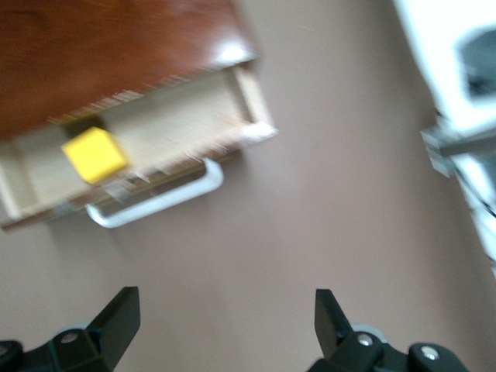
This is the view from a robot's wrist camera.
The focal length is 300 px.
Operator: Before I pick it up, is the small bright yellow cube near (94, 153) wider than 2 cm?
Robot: Yes.
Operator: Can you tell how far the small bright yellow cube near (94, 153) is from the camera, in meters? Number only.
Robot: 0.353
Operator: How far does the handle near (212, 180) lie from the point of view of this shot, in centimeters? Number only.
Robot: 48.9
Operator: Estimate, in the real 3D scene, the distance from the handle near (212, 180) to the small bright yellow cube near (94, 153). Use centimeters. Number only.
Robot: 18.6
